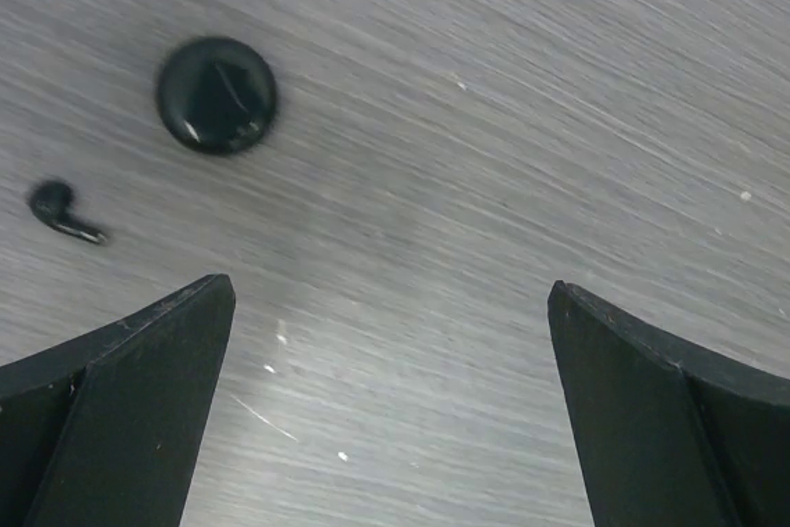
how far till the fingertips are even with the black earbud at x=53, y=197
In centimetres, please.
6.3 centimetres
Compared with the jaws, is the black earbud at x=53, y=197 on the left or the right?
left
